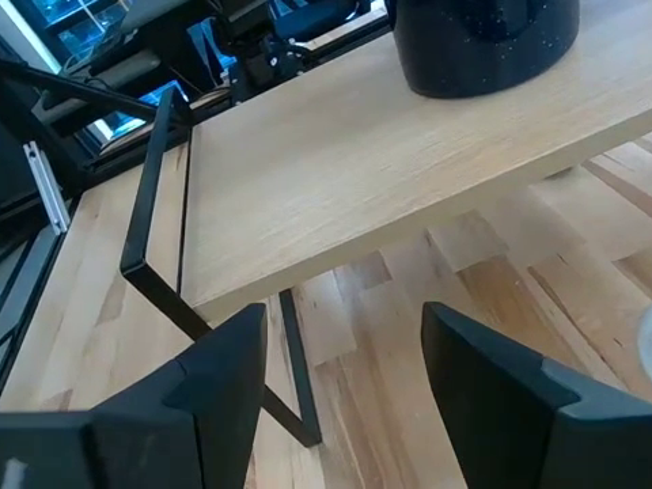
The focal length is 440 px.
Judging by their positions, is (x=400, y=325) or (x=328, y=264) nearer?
(x=328, y=264)

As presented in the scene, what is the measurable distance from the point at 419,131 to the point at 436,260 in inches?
6.15

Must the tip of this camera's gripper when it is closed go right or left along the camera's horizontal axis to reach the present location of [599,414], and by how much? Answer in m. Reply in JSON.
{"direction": "right", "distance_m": 0.028}

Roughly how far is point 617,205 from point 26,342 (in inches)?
23.06

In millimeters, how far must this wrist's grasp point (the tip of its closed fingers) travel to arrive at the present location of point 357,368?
215

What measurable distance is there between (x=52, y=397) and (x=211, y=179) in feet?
0.965

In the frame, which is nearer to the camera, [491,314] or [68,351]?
[491,314]

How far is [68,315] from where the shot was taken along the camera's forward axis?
48.5cm

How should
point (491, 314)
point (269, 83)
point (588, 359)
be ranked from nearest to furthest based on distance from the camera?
point (588, 359) < point (491, 314) < point (269, 83)

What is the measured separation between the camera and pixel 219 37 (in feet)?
2.092

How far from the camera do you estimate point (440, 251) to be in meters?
0.358

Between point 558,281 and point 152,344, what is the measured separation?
34.1 cm

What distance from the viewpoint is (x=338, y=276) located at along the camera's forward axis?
0.379 m

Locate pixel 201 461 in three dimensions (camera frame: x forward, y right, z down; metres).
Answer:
(0.060, -0.017, 0.030)

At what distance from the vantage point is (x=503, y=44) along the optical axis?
20.5 centimetres

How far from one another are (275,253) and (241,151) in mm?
108

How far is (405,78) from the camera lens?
0.874 feet

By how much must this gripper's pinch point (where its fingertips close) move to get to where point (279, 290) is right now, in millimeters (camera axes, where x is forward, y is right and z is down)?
(82, -27, 1)

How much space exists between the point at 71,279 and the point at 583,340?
0.550 metres

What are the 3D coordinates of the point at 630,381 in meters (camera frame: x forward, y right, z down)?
(0.247, 0.168, 0.075)

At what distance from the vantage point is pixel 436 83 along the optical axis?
22.9 cm

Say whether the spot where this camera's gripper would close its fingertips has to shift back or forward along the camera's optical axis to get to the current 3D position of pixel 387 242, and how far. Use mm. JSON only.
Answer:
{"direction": "forward", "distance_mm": 78}

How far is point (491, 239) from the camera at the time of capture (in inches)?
13.75

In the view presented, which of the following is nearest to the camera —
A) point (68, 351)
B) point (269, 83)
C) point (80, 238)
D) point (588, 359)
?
point (588, 359)

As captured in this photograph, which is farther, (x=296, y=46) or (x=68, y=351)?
(x=296, y=46)

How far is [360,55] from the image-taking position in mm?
317

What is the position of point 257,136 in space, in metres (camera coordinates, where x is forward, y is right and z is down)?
(0.283, -0.045, -0.070)
